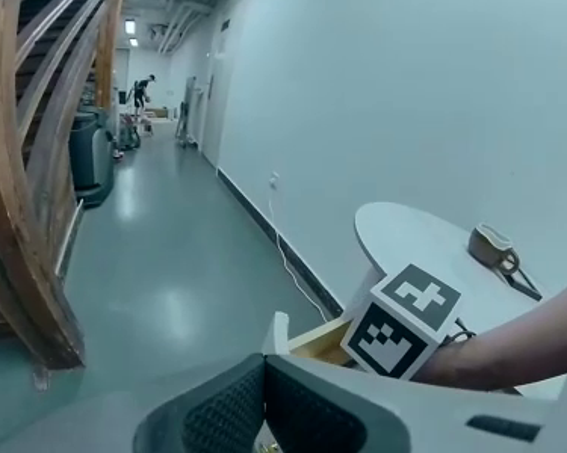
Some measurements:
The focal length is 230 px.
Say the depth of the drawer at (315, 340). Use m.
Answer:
Its depth is about 0.33 meters.
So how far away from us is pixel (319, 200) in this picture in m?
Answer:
It's roughly 1.25 meters from the lens.
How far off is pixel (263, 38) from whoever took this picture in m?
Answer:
1.63 meters from the camera.
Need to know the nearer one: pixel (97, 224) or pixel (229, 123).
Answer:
Pixel (97, 224), by the look of it.
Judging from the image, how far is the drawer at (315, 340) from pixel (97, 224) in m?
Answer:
My estimate is 1.65 meters.
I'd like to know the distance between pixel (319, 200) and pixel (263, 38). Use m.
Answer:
It comes to 1.52 meters.
